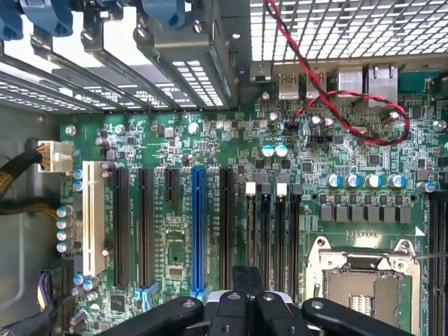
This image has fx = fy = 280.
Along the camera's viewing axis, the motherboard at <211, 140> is 20.8 cm out.
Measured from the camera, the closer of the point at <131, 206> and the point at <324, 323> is the point at <324, 323>.
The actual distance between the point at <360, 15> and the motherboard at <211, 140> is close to 12.3 cm.
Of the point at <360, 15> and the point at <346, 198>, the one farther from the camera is the point at <346, 198>.
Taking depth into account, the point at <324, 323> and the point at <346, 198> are 11.9 cm apart.
